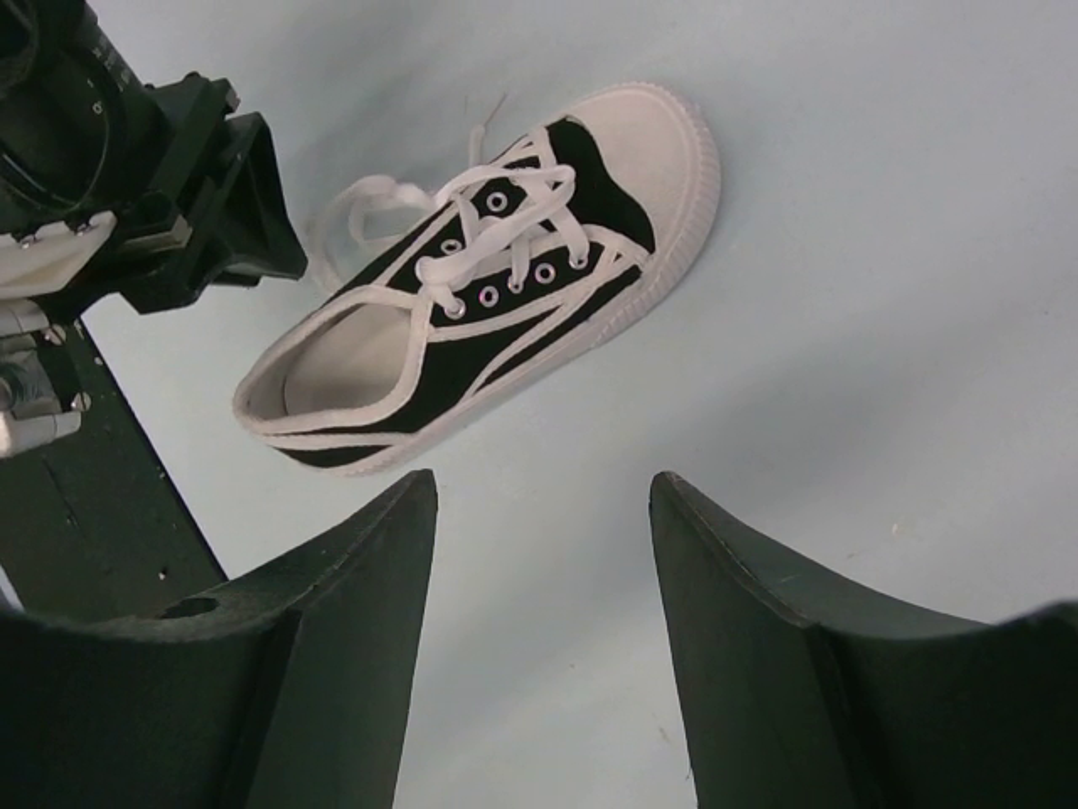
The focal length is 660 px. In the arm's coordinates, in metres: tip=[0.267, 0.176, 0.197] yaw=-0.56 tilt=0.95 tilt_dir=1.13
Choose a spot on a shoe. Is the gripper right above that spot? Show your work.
Shoe: pixel (556, 243)
Where the gripper would land: (606, 462)
Error right in the image ≈ -0.016 m
Error up in the image ≈ 0.095 m
Image right, in the arm's axes = (cos(yaw), sin(yaw)) = (cos(-0.56), sin(-0.56)) = (0.847, -0.531)
Image up, in the arm's axes = (-sin(yaw), cos(yaw)) = (0.531, 0.847)
Move = error right × image right + error up × image up = -0.016 × (0.847, -0.531) + 0.095 × (0.531, 0.847) = (0.037, 0.089) m
Target = tip + move = (0.267, 0.176) + (0.037, 0.089) = (0.304, 0.265) m
Distance to move = √(0.037² + 0.089²) = 0.096 m
Lined up (within 0.02 m)? 0.096 ≥ 0.02, so no
